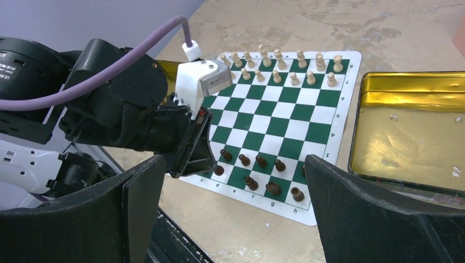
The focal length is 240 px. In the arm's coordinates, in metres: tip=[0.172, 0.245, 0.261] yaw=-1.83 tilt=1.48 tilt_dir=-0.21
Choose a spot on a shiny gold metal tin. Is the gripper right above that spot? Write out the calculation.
Shiny gold metal tin: pixel (407, 150)
Where the gripper would land: (306, 231)
Error right in the image ≈ 0.159 m
Error up in the image ≈ 0.096 m
Image right, in the arm's axes = (cos(yaw), sin(yaw)) = (cos(-1.83), sin(-1.83)) = (-0.256, -0.967)
Image up, in the arm's axes = (-sin(yaw), cos(yaw)) = (0.967, -0.256)
Move = error right · image right + error up · image up = 0.159 · (-0.256, -0.967) + 0.096 · (0.967, -0.256) = (0.052, -0.178) m
Target = tip + move = (0.172, 0.245) + (0.052, -0.178) = (0.224, 0.067) m
Distance to move = √(0.052² + (-0.178)²) = 0.185 m
Lined up (within 0.02 m)? 0.185 ≥ 0.02, so no
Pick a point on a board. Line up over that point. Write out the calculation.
Board: pixel (278, 120)
Where the gripper would land: (306, 231)
Error right in the image ≈ -0.021 m
Error up in the image ≈ 0.198 m
Image right, in the arm's axes = (cos(yaw), sin(yaw)) = (cos(-1.83), sin(-1.83)) = (-0.256, -0.967)
Image up, in the arm's axes = (-sin(yaw), cos(yaw)) = (0.967, -0.256)
Move = error right · image right + error up · image up = -0.021 · (-0.256, -0.967) + 0.198 · (0.967, -0.256) = (0.197, -0.030) m
Target = tip + move = (0.172, 0.245) + (0.197, -0.030) = (0.369, 0.215) m
Distance to move = √(0.197² + (-0.030)²) = 0.199 m
Lined up to begin with (within 0.02 m)? 0.199 ≥ 0.02, so no
